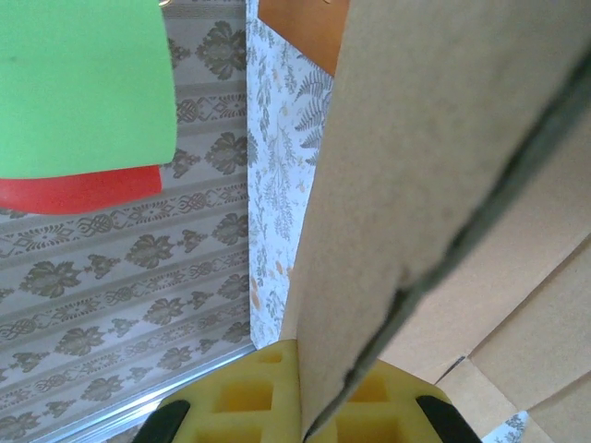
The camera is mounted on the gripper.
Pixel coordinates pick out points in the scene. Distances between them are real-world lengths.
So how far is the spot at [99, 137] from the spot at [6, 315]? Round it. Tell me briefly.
Straight line: 0.53m.
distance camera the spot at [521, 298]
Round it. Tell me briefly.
Maybe 0.21m.
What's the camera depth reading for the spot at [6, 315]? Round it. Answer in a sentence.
That's 0.49m.
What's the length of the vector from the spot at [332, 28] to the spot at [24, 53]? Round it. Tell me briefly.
Roughly 0.23m in a straight line.
